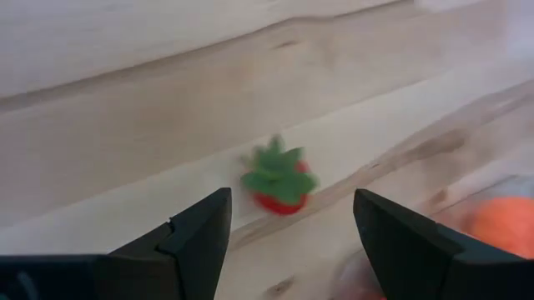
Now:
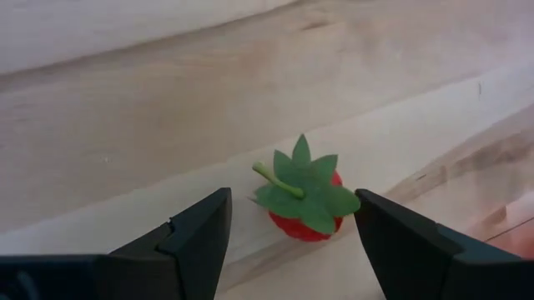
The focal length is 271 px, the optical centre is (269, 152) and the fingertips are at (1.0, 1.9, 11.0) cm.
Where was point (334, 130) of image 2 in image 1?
[304, 128]
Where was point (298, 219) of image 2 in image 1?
[274, 197]
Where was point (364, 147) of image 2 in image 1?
[328, 141]
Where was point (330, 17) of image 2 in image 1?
[301, 37]
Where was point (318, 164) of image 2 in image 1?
[287, 156]
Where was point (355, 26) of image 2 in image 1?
[321, 43]
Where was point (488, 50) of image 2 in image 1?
[429, 62]
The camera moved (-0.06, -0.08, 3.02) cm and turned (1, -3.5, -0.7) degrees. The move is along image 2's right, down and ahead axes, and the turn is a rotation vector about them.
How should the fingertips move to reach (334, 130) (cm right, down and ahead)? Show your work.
In image 1: (304, 128)
Lens distortion: small
Corrected for the turn = (304, 128) rotated by (-1, 3.5, 0.7) degrees = (321, 133)
Shift in x = 321 - 334 = -13 px
Pixels from centre = 321 - 269 = 52 px
Depth = (focal length * move right - pixels from centre * move ahead) / shift = (271 * (-0.06) - 52 * 3.02) / (-13) = (-16.26 - 157.04) / (-13) = -173.3 / (-13) = 13.3 cm
Right of the camera = (x - centre x) * depth / focal length = (334 - 269) * 13.3 / 271 = 3.2 cm
Down from the camera = (y - centre y) * depth / focal length = (130 - 152) * 13.3 / 271 = -1.1 cm
From the fingertips = (right, down, depth) - fingertips = (3.2, -1.1, 13.3) - (1.0, 1.9, 11.0) = (2.2, -3.0, 2.3) cm
Is that point where the fingertips would close? no
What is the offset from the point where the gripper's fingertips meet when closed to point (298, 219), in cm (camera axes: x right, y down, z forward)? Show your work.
In image 1: (274, 197)
Lens distortion: small
Corrected for the turn = (274, 197) rotated by (-1, 3.5, 0.7) degrees = (290, 202)
Shift in y = 202 - 219 = -17 px
Pixels from centre = 202 - 152 = 50 px
Depth = (focal length * move down - pixels from centre * move ahead) / shift = (271 * (-0.08) - 50 * 3.02) / (-17) = (-21.68 - 151) / (-17) = -172.68 / (-17) = 10.2 cm
Right of the camera = (x - centre x) * depth / focal length = (298 - 269) * 10.2 / 271 = 1.1 cm
Down from the camera = (y - centre y) * depth / focal length = (219 - 152) * 10.2 / 271 = 2.5 cm
From the fingertips = (right, down, depth) - fingertips = (1.1, 2.5, 10.2) - (1.0, 1.9, 11.0) = (0.1, 0.6, -0.8) cm
Is that point where the fingertips would close? yes
